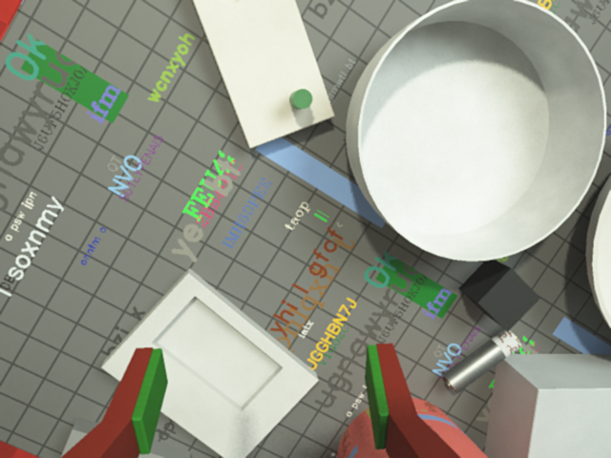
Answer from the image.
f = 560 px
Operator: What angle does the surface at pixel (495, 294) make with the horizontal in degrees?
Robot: approximately 0°
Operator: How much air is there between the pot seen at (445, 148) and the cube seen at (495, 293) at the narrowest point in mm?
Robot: approximately 19 millimetres
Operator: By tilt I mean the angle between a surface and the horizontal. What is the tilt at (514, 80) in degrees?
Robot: approximately 0°
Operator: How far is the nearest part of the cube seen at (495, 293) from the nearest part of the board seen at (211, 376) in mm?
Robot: approximately 102 millimetres
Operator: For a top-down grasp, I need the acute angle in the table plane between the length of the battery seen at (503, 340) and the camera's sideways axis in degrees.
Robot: approximately 36°
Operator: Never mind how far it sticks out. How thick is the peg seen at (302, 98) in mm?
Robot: approximately 10 millimetres
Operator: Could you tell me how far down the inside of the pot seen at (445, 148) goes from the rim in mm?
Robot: approximately 44 millimetres
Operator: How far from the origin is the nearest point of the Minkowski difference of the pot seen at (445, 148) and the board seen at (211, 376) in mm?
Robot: approximately 96 millimetres
